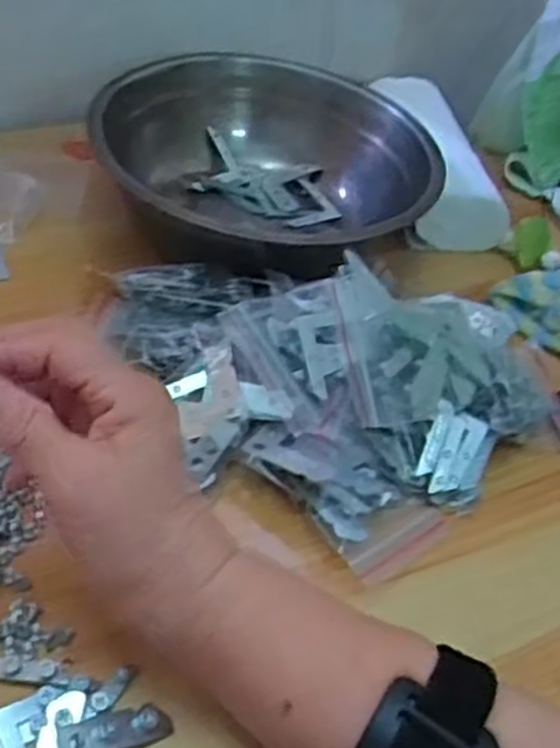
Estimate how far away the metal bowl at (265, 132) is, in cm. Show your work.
Edge pixels: (87, 136), (444, 188)
Physical size ≈ 23.2 cm
Size in the image = √((444 − 87)² + (188 − 136)²) = 361 px
Focal length ≈ 860 px
Depth = focal length × physical size / size in the image = 860 × 23.2 / 361 = 55.3 cm
